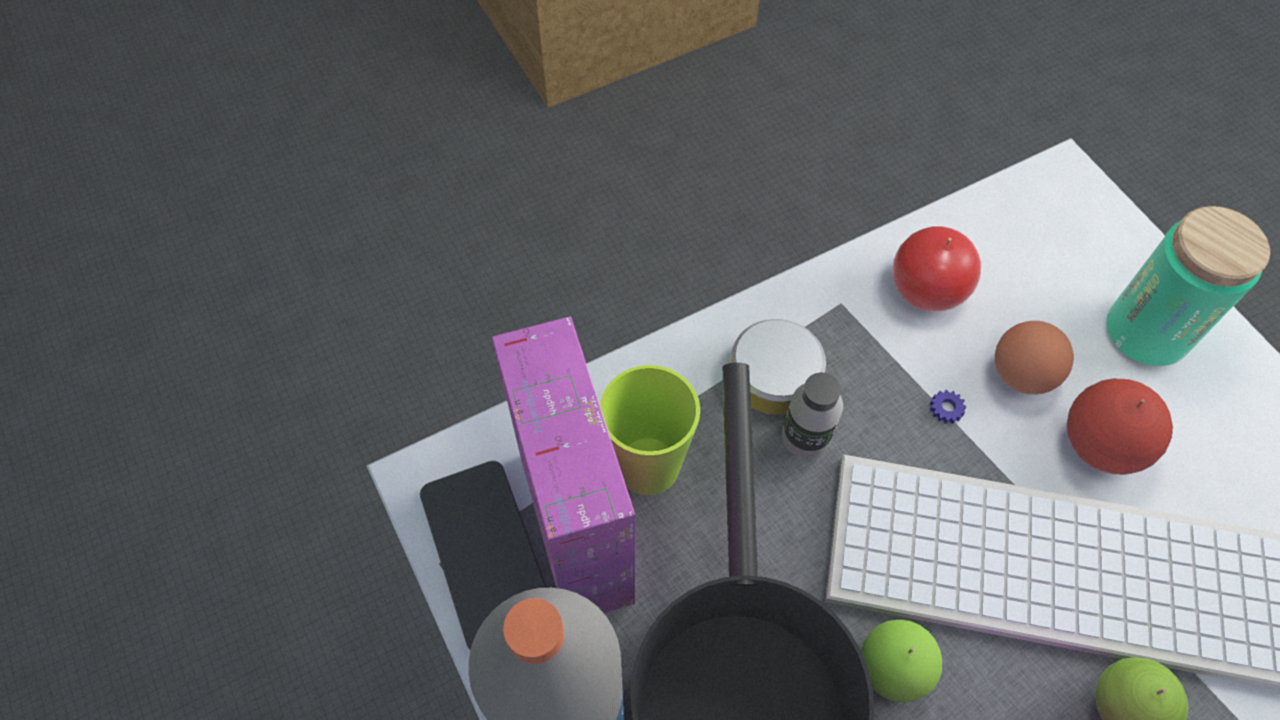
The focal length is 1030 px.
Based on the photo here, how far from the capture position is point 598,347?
6.320 ft

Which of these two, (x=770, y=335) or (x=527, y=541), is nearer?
(x=527, y=541)

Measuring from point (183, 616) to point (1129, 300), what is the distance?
148.3cm

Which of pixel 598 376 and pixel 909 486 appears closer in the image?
pixel 909 486

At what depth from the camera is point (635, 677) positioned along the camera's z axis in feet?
2.368

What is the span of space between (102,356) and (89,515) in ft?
1.044

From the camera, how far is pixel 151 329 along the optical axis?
194.1 cm

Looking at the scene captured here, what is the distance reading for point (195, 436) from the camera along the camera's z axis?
1.833m

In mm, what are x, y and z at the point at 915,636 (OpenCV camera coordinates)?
(209, 210, 777)

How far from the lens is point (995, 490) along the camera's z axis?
0.875m

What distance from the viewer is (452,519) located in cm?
86.9

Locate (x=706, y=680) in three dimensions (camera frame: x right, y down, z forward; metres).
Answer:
(0.053, 0.253, 0.810)

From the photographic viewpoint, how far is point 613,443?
2.618 ft

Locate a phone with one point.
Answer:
[480, 542]

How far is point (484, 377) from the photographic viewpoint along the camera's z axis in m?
1.894

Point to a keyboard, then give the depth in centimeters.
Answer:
[1057, 570], 84.1 centimeters

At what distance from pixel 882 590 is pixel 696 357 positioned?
0.269m

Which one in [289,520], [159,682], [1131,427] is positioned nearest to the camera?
[1131,427]

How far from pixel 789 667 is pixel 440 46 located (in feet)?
6.084
